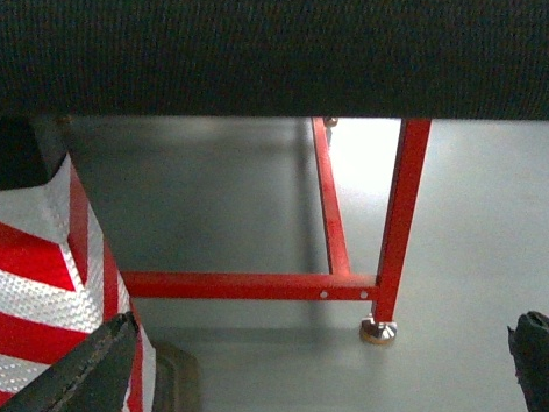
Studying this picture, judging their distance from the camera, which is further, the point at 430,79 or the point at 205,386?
the point at 205,386

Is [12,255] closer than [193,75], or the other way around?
[193,75]

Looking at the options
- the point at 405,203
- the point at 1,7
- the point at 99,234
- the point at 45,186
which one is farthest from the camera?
the point at 405,203

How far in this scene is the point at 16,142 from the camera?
1.606 ft

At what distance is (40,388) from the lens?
75 mm

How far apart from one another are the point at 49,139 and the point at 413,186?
564 mm

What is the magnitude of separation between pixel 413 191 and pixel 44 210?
57.3 centimetres

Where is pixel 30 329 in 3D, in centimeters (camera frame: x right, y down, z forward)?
(-29.8, 15.2, 56.8)

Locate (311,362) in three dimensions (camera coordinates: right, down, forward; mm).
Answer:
(73, 313, 922)

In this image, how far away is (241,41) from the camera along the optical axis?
0.124 meters

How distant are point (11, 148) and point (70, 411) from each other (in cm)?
49.0

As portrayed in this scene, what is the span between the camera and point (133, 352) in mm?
101

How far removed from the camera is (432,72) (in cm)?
12.9

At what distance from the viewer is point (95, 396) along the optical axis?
0.081 m

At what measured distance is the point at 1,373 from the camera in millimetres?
583

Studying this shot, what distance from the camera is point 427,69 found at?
0.422ft

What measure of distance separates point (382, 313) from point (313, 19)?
889 millimetres

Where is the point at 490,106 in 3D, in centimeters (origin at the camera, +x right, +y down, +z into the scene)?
(6.4, -3.0, 13.9)

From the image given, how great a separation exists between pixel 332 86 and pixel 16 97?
9.2cm

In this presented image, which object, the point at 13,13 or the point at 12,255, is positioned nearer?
the point at 13,13

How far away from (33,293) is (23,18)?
1.658ft

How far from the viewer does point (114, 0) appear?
120 millimetres

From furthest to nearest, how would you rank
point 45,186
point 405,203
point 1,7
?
point 405,203 → point 45,186 → point 1,7
